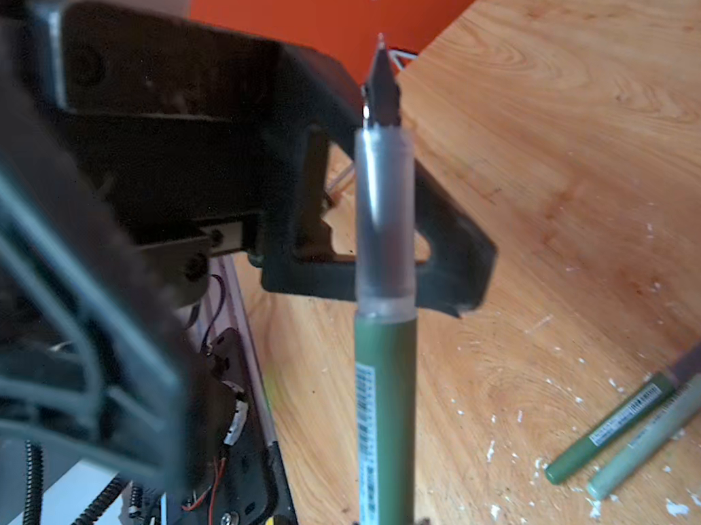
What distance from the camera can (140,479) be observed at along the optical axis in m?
0.078

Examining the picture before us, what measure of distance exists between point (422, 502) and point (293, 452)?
0.122m

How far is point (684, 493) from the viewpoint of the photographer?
0.201 meters

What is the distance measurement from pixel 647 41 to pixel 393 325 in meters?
0.429

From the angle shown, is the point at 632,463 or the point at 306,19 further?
the point at 306,19

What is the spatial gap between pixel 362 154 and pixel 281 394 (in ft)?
1.182

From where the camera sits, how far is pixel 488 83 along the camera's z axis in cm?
47.5

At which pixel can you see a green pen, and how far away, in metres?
[386,389], 0.076 metres

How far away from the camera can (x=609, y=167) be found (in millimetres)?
329

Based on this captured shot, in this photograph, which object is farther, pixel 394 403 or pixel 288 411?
pixel 288 411

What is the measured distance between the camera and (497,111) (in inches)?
17.38

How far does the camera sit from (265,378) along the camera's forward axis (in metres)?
0.426

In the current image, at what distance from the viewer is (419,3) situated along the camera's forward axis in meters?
0.616

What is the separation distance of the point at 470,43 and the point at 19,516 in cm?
73.3

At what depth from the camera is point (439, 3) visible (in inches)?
24.51

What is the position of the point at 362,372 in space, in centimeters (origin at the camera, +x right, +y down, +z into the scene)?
(0.2, 1.8, 7.8)

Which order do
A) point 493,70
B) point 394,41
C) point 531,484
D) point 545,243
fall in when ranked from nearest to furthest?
1. point 531,484
2. point 545,243
3. point 493,70
4. point 394,41

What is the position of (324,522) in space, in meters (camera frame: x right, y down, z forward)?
(-0.017, 0.169, 0.308)
